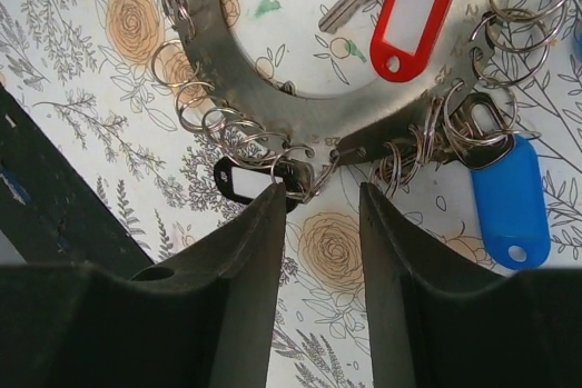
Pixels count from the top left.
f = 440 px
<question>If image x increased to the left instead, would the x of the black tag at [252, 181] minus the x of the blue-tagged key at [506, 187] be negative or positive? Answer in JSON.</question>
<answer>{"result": "positive"}</answer>
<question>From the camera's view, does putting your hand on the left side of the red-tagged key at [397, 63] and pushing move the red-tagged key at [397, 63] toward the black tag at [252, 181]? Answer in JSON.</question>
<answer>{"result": "no"}</answer>
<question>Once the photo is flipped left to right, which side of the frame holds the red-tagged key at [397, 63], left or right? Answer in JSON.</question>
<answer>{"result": "left"}</answer>
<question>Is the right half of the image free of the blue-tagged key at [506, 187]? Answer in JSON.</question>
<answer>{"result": "no"}</answer>
